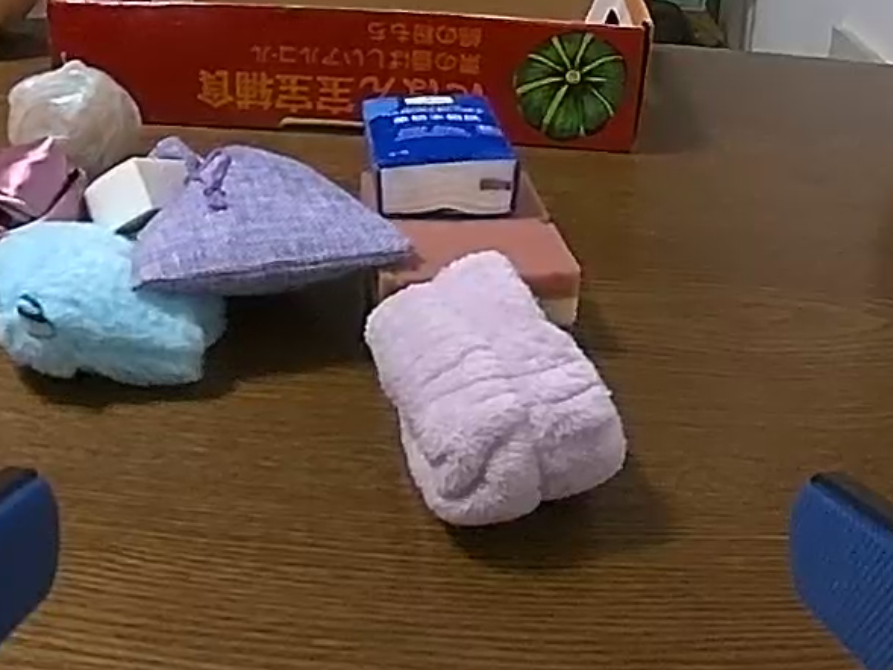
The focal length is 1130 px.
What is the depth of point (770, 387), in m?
0.383
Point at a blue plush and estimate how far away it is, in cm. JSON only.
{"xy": [88, 299], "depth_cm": 34.8}
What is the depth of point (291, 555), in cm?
29.2
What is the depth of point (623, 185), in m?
0.557
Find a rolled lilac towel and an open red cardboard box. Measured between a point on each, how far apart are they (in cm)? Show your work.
Rolled lilac towel: pixel (495, 388), depth ≈ 28.7 cm
Open red cardboard box: pixel (352, 37), depth ≈ 58.2 cm
Difference in the image plane ≈ 14.8 cm
Depth difference = 58.2 - 28.7 = 29.5 cm
Total distance = √(difference in the image plane² + depth difference²) = √(14.8² + 29.5²) = 33.0 cm
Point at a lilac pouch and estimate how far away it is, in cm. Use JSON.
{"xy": [260, 234], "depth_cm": 37.4}
